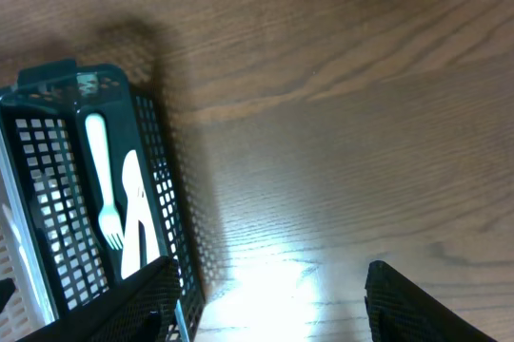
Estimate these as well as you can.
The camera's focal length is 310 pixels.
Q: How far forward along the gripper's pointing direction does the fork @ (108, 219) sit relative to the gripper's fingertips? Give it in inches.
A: 8.7 inches forward.
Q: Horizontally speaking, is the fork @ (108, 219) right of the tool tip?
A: no
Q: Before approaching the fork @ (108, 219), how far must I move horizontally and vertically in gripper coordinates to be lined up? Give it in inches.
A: 7.3 inches left, 4.9 inches down.
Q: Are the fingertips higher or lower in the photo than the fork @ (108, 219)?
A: Lower.
